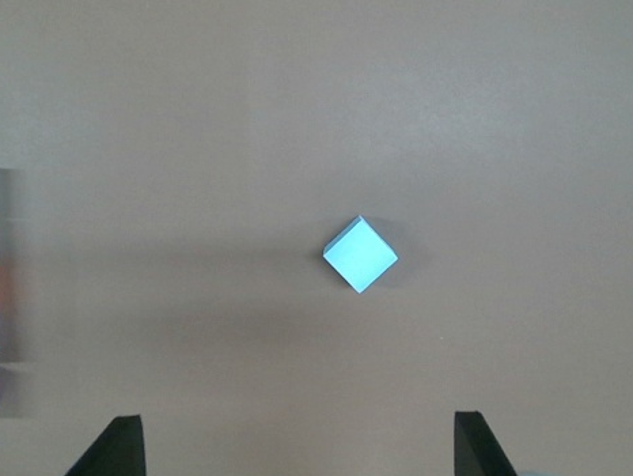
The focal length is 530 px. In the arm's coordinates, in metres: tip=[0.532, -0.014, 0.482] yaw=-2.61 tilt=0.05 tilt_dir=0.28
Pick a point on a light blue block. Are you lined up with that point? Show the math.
Light blue block: at (360, 255)
Where the gripper would land: (339, 243)
Offset right in the image ≈ 0.024 m
Offset up in the image ≈ -0.012 m
Image right, in the arm's axes = (cos(yaw), sin(yaw)) = (cos(-2.61), sin(-2.61)) = (-0.862, -0.507)
Image up, in the arm's axes = (-sin(yaw), cos(yaw)) = (0.507, -0.862)
Move = offset right · image right + offset up · image up = 0.024 · (-0.862, -0.507) + (-0.012) · (0.507, -0.862) = (-0.027, -0.002) m
New position = tip + move = (0.532, -0.014) + (-0.027, -0.002) = (0.505, -0.016) m
Distance to move = √((-0.027)² + (-0.002)²) = 0.027 m
Lined up (within 0.02 m)? 0.027 ≥ 0.02, so no
